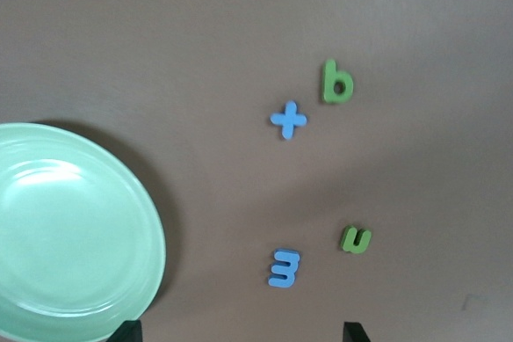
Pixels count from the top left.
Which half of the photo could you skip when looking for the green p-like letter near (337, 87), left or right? left
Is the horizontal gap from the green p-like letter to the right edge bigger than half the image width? no
